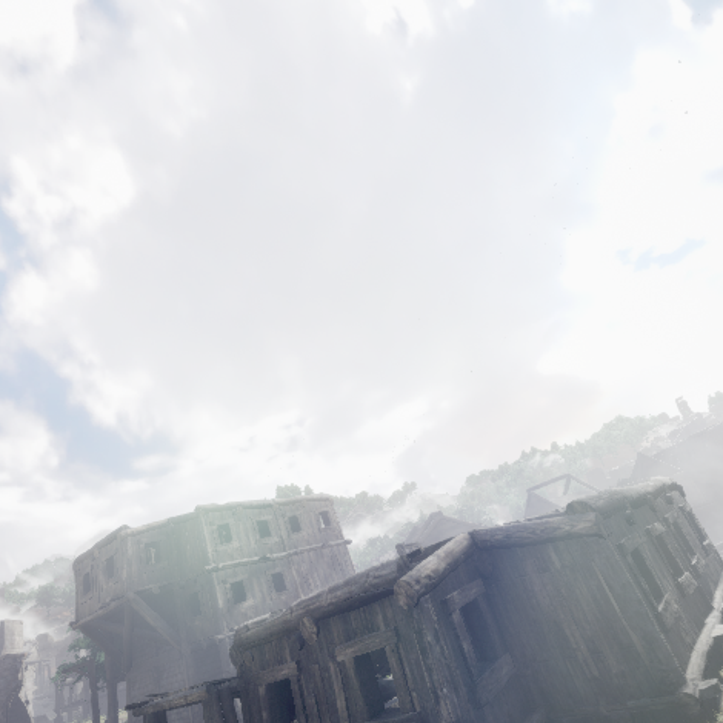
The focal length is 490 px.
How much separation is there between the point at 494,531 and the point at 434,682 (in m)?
3.03

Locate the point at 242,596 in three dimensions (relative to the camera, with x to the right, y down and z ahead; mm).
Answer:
(-5388, 10880, 22409)

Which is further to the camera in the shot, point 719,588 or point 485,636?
point 719,588

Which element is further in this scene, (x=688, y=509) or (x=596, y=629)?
(x=688, y=509)

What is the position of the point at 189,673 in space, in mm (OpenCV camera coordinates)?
(-7264, 13437, 20872)

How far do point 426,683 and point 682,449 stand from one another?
187 ft

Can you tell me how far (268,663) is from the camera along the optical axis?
8.95 metres

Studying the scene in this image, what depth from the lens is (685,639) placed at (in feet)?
25.5

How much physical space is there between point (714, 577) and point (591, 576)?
6949mm

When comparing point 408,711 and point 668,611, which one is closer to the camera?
point 408,711

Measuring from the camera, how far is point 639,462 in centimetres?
5028

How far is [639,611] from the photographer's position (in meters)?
7.07

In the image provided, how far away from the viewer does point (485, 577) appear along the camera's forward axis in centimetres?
870

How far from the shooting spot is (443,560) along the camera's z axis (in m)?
8.03

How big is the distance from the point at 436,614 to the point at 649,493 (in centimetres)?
715

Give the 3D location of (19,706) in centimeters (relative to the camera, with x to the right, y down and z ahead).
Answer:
(-2713, 2778, 3975)

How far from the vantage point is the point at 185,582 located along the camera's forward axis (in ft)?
74.2

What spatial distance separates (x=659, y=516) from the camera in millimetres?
10953

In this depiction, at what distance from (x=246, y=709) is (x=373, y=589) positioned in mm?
3988

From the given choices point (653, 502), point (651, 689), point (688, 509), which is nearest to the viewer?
point (651, 689)

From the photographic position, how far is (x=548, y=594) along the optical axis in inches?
314

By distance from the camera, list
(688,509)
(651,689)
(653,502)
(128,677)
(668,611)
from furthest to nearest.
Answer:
(128,677) → (688,509) → (653,502) → (668,611) → (651,689)

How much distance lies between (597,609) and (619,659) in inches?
28.1
